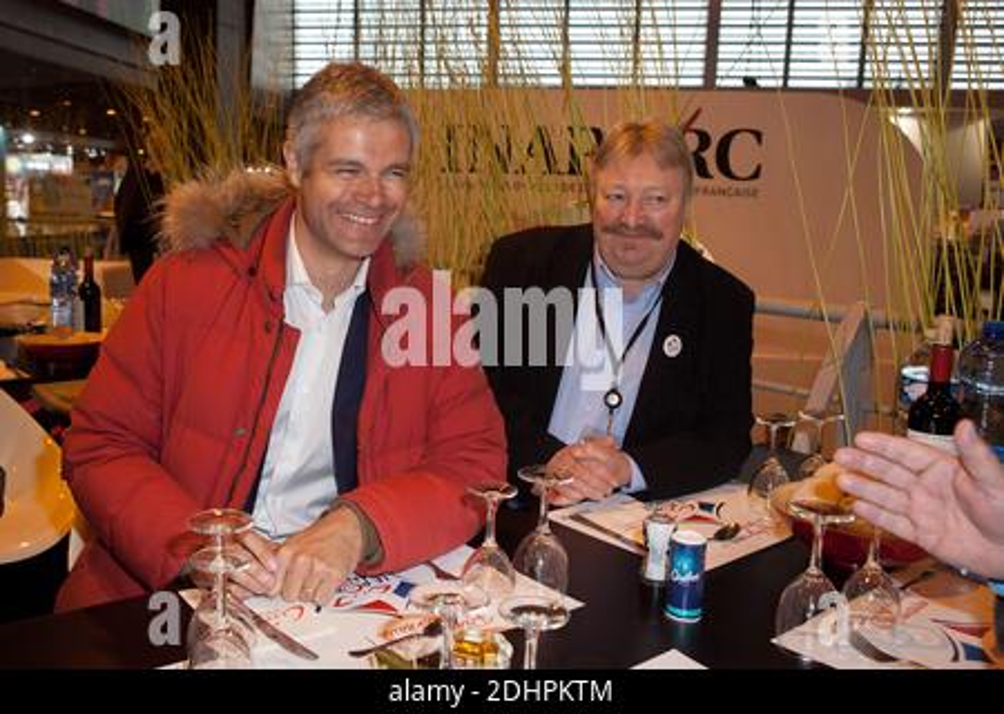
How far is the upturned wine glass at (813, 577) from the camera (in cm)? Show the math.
Edges: (813, 498), (796, 627)
True size ≈ 18.7 cm
Size in pixels = sqrt((813 - 796)^2 + (627 - 498)^2) = 130 px
Focal length ≈ 860 px
Depth = focal length * true size / size in pixels = 860 * 18.7 / 130 = 123.7 cm
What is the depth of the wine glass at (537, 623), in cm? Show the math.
Edges: (534, 596), (534, 669)
True size ≈ 8.8 cm
Size in pixels = 669 - 596 = 73 px
Depth = focal length * true size / size in pixels = 860 * 8.8 / 73 = 103.7 cm
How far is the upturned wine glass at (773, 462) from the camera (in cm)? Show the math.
Edges: (777, 413), (766, 517)
True size ≈ 21.1 cm
Size in pixels = sqrt((777 - 766)^2 + (517 - 413)^2) = 105 px
Depth = focal length * true size / size in pixels = 860 * 21.1 / 105 = 172.8 cm
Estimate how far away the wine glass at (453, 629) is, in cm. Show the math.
Edges: (450, 581), (450, 667)
True size ≈ 9.8 cm
Size in pixels = 667 - 581 = 86 px
Depth = focal length * true size / size in pixels = 860 * 9.8 / 86 = 98.0 cm
